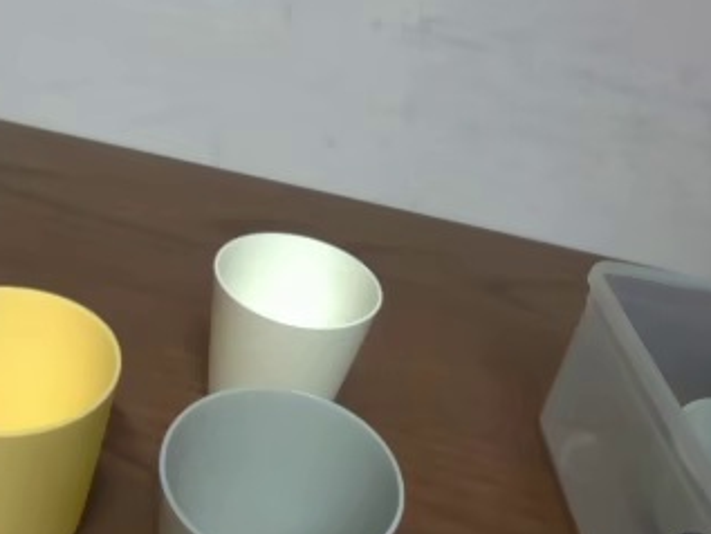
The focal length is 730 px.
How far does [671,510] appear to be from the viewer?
27.1cm

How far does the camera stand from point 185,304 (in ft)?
1.39

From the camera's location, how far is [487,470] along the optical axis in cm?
37.2

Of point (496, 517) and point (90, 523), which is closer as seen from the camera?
point (90, 523)

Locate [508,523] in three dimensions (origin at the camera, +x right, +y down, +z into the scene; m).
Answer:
(0.072, 0.122, 0.343)

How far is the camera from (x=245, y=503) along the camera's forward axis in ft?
0.88

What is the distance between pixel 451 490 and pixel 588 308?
0.11 metres

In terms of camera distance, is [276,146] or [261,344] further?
[276,146]

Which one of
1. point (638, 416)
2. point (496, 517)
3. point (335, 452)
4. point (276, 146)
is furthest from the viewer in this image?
point (276, 146)

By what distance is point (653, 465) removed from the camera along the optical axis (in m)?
0.29

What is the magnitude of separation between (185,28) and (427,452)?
14.04 inches

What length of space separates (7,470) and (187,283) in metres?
0.24

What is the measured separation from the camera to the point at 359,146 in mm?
588

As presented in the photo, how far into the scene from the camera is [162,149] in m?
0.58

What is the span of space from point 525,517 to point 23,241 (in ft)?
1.08

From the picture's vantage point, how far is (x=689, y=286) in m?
0.38

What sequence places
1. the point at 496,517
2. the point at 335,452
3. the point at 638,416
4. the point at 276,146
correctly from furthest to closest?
the point at 276,146
the point at 496,517
the point at 638,416
the point at 335,452

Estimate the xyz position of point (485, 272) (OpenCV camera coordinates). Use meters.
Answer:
(0.097, 0.005, 0.564)

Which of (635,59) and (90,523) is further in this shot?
(635,59)

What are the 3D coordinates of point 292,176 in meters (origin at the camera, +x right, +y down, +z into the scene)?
(-0.052, -0.073, 0.598)

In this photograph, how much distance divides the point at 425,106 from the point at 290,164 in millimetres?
115

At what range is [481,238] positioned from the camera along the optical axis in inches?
24.18

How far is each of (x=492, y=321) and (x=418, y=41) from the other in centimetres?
21.2
